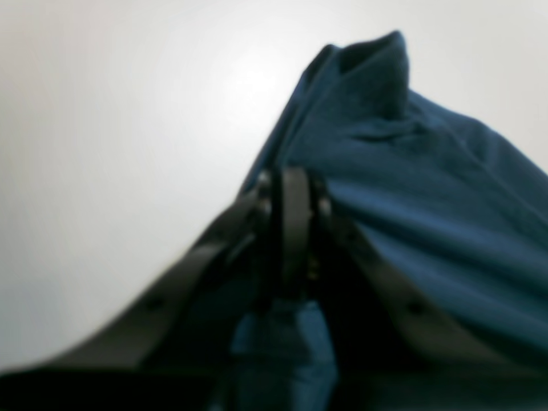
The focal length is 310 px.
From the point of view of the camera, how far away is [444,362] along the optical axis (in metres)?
0.050

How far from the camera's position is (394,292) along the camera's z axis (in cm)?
6.6

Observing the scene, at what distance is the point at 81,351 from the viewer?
5.3cm

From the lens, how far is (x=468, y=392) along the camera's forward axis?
40 mm

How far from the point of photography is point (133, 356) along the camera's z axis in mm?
51

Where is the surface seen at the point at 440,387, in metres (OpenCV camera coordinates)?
(0.022, 0.024, 0.040)

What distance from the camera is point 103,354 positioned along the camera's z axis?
5.2cm

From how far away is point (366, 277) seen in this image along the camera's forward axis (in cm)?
7.0

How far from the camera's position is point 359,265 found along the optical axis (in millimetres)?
74

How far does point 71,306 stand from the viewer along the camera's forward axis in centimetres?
13.8
